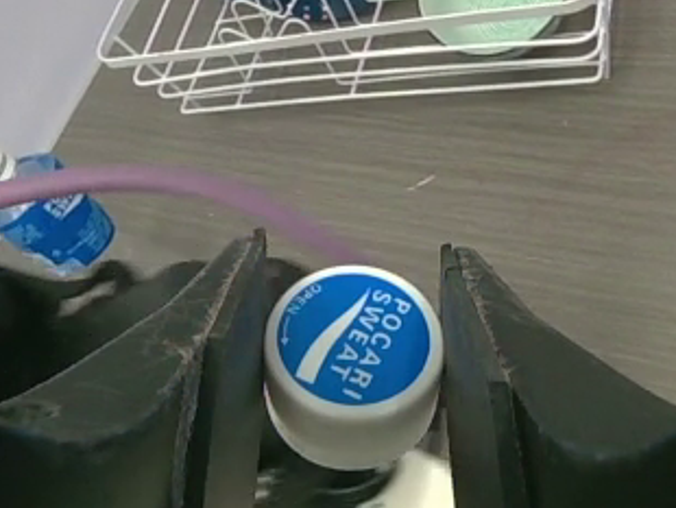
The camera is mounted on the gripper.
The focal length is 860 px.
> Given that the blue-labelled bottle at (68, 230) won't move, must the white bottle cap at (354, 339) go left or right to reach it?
left
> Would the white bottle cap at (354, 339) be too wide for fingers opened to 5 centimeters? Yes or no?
no
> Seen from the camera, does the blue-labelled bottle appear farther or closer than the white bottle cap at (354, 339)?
farther
